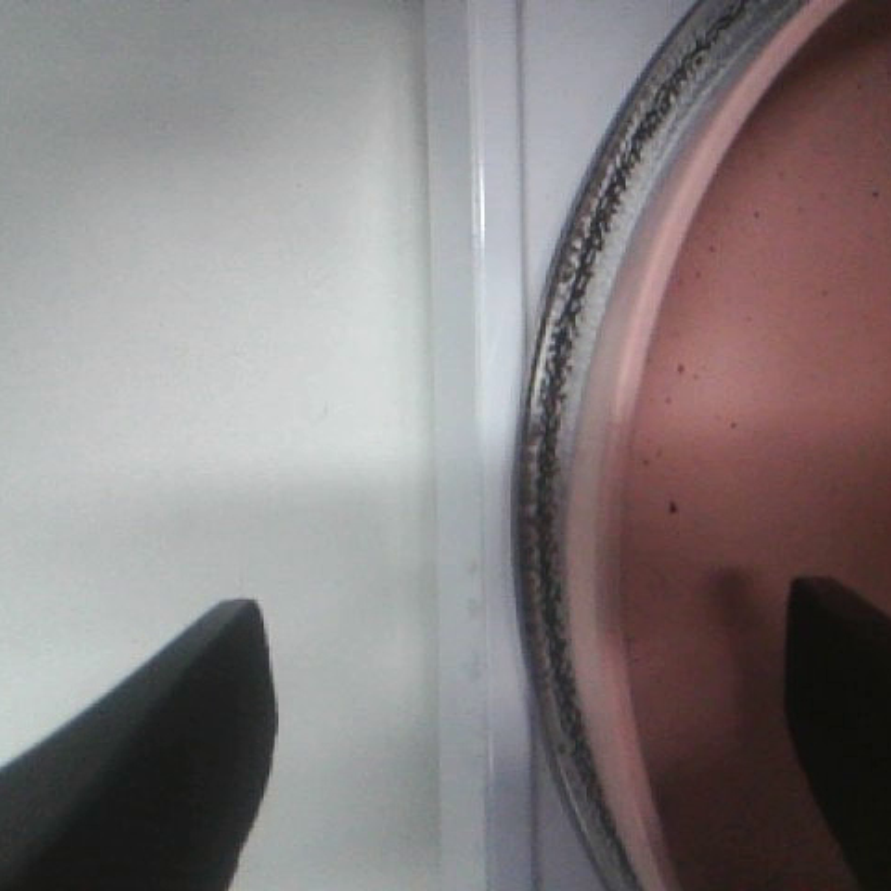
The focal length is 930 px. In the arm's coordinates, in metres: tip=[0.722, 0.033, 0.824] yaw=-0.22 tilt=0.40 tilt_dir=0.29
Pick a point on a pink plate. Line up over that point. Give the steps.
Pink plate: at (795, 370)
Going straight down, the gripper lands at: (380, 502)
Gap right in the picture ≈ 0.060 m
Gap up in the picture ≈ 0.032 m
Picture right, in the arm's axes = (cos(yaw), sin(yaw)) = (cos(-0.22), sin(-0.22)) = (0.976, -0.218)
Picture up, in the arm's axes = (-sin(yaw), cos(yaw)) = (0.218, 0.976)
Move = gap right · picture right + gap up · picture up = 0.060 · (0.976, -0.218) + 0.032 · (0.218, 0.976) = (0.066, 0.018) m
Target = tip + move = (0.722, 0.033) + (0.066, 0.018) = (0.788, 0.051) m
Length of the move = √(0.066² + 0.018²) = 0.068 m
Lined up already (within 0.02 m)? 0.068 ≥ 0.02, so no
